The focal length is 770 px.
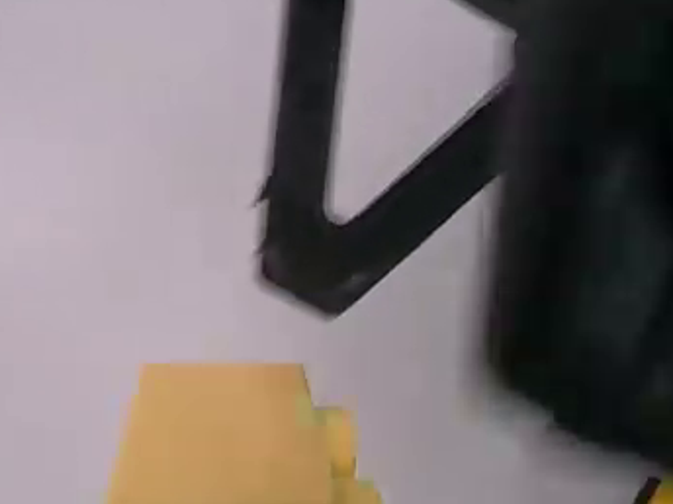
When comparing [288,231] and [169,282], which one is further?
[169,282]

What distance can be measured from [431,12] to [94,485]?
22.9 centimetres

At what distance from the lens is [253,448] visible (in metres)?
0.08

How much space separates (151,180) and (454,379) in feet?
0.50

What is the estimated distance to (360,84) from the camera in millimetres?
314

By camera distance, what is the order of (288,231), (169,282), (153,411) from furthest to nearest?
(169,282), (288,231), (153,411)

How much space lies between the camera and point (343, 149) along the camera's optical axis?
0.973 ft

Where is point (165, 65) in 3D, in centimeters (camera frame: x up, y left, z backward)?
(8.7, 8.0, -35.1)

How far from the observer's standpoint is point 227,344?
0.845 ft

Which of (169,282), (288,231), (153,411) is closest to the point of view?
(153,411)

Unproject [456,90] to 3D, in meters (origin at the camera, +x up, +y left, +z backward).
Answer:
(0.061, -0.045, -0.300)

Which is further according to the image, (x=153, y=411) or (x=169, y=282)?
(x=169, y=282)

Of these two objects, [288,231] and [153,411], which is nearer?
[153,411]

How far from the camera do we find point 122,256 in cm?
29.0

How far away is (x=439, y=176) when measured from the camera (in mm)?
122

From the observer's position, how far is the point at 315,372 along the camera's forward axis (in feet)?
0.80

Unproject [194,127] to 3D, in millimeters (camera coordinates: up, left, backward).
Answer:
(53, 61, -322)

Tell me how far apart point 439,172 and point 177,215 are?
19.1cm

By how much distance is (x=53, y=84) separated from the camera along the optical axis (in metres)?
0.36

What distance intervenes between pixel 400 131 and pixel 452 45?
0.155 feet

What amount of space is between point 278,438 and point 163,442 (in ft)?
0.04

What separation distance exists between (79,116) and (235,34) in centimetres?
8.2

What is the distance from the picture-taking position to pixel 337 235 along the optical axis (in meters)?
0.12
